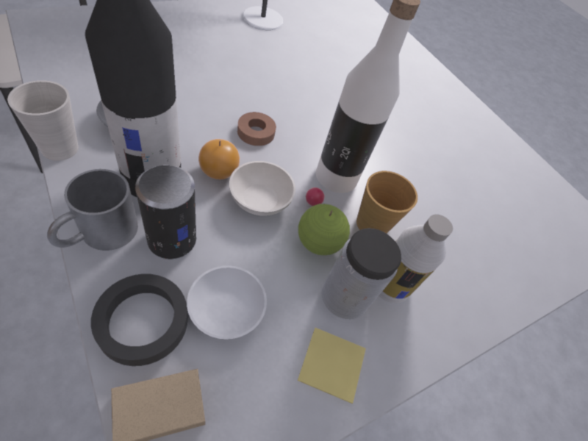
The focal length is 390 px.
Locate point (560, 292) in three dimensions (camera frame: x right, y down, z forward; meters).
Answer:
(0.423, 0.114, 0.625)

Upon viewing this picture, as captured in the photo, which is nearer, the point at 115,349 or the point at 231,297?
the point at 115,349

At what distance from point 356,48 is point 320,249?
0.618 metres

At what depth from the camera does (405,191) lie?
0.596 meters

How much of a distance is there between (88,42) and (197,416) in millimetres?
403

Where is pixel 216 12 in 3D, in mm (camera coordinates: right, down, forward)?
(-182, -487, 925)

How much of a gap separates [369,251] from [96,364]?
333 mm

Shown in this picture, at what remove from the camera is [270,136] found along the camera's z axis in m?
0.690

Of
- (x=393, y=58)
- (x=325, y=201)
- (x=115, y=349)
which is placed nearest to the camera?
(x=115, y=349)

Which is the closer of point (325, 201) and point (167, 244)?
point (167, 244)

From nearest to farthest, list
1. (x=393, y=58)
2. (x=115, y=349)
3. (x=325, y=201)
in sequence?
(x=115, y=349) → (x=393, y=58) → (x=325, y=201)

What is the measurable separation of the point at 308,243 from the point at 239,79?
42.3 centimetres

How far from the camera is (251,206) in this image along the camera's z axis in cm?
60.9

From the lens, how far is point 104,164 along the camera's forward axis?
0.610m

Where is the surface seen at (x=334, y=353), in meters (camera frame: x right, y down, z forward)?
(0.052, 0.168, 0.498)

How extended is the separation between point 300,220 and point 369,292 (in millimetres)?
152

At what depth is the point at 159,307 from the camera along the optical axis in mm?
495

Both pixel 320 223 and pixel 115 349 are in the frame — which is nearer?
pixel 115 349

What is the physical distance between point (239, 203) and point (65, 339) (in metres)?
1.097

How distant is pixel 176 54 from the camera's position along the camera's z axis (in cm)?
80.6

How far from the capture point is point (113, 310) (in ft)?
1.574

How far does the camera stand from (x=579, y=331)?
5.602 ft

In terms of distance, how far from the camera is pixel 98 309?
457 mm
